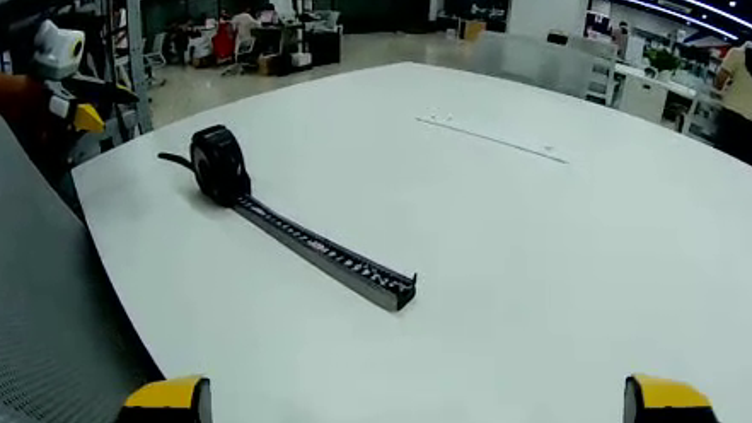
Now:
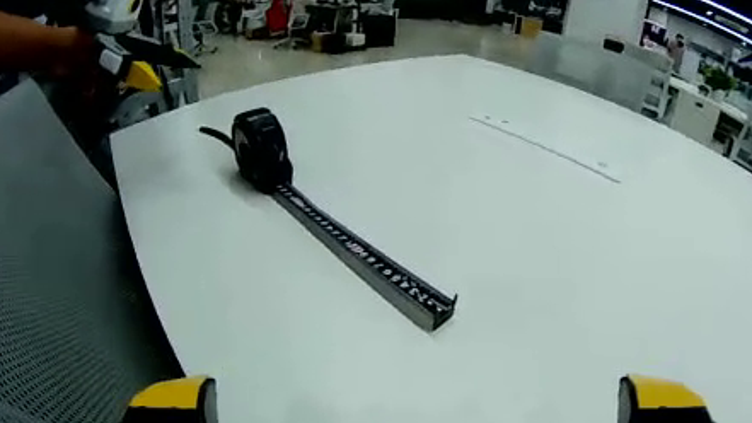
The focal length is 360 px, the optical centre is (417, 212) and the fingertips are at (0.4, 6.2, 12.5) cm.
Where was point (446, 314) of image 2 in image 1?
[408, 294]
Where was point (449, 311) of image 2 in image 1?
[411, 290]
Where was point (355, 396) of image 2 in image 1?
[336, 400]
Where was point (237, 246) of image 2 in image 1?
[205, 257]
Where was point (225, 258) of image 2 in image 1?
[195, 269]
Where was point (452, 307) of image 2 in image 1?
[413, 286]
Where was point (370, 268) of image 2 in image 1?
[333, 262]
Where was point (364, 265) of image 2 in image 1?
[326, 260]
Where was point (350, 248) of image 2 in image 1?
[311, 246]
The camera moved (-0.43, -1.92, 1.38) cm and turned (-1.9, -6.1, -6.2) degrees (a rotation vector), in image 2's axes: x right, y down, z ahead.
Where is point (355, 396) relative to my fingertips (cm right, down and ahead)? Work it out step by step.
In image 1: (336, 400)
Lens distortion: too large to triangulate
Depth by eye ≈ 20.9 cm
Right of the camera ≈ -4.0 cm
Down from the camera ≈ 11.9 cm
From the fingertips = (right, down, depth) - fingertips = (-4.0, 11.9, 20.9) - (0.4, 6.2, 12.5) = (-4.4, 5.7, 8.4) cm
Is that point where the fingertips would close? no
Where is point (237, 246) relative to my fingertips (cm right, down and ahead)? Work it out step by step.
In image 1: (205, 257)
Lens distortion: large, but it mostly cancels out here
With the camera's turn undone = (205, 257) rotated by (1.9, 6.1, 6.2) degrees = (251, 223)
Parallax in y = 223 - 246 = -23 px
Pixels from centre = 223 - 212 = 11 px
Depth = (focal length · move down - pixels from centre · move ahead) / parallax = (360 · (-1.92) - 11 · 1.38) / (-23) = (-691.2 - 15.18) / (-23) = -706.38 / (-23) = 30.7 cm
Right of the camera ≈ -16.8 cm
Down from the camera ≈ 3.2 cm
From the fingertips = (right, down, depth) - fingertips = (-16.8, 3.2, 30.7) - (0.4, 6.2, 12.5) = (-17.2, -3.0, 18.2) cm
Is that point where the fingertips would close? no
